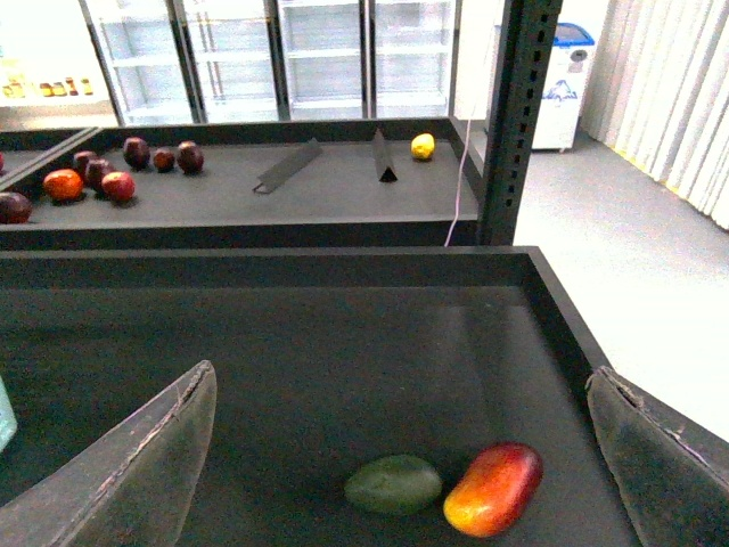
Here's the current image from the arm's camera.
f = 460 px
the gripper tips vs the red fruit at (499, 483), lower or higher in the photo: Higher
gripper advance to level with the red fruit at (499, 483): 8.4in
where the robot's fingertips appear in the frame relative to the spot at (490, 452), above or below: Above
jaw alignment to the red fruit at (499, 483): Right: 5.0in, down: 13.2in
